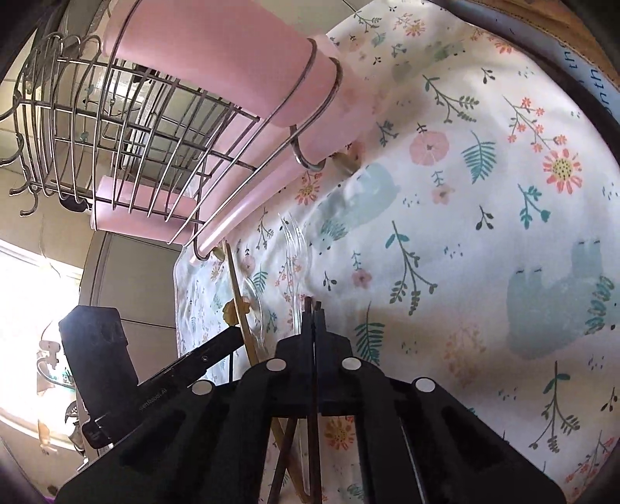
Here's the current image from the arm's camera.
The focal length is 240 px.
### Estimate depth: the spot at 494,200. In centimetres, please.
7.8

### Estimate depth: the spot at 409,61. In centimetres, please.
11.8

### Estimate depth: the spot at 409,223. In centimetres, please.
10.9

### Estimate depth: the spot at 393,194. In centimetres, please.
12.0

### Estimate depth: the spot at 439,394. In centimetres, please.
6.3

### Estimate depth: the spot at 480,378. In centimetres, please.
6.9

